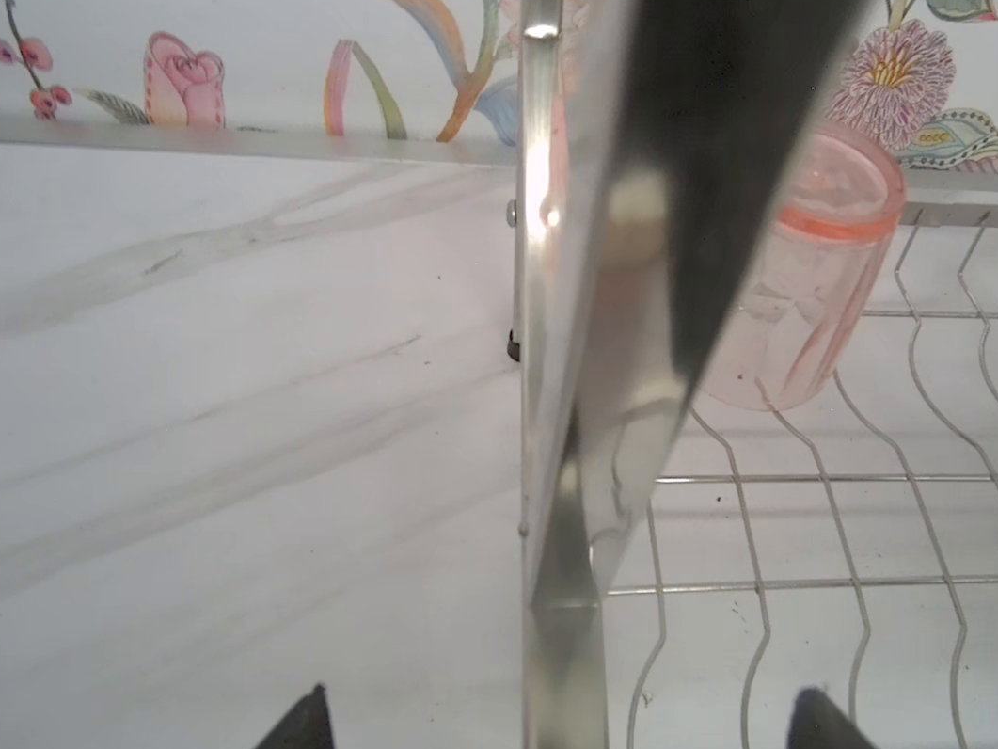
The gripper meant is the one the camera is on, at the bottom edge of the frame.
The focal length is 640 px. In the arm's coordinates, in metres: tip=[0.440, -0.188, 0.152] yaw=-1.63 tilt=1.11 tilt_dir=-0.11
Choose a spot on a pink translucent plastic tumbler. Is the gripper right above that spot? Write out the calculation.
Pink translucent plastic tumbler: pixel (827, 207)
Going straight down, the gripper lands at: (558, 736)
Offset right in the image ~ 0.086 m
Offset up in the image ~ 0.139 m
Image right, in the arm's axes = (cos(yaw), sin(yaw)) = (cos(-1.63), sin(-1.63)) = (-0.059, -0.998)
Image up, in the arm's axes = (-sin(yaw), cos(yaw)) = (0.998, -0.059)
Move = offset right * image right + offset up * image up = 0.086 * (-0.059, -0.998) + 0.139 * (0.998, -0.059) = (0.134, -0.094) m
New position = tip + move = (0.440, -0.188) + (0.134, -0.094) = (0.574, -0.282) m
Distance to move = sqrt(0.134**2 + (-0.094)**2) = 0.164 m
Lined up (within 0.02 m)? 0.164 >= 0.02, so no
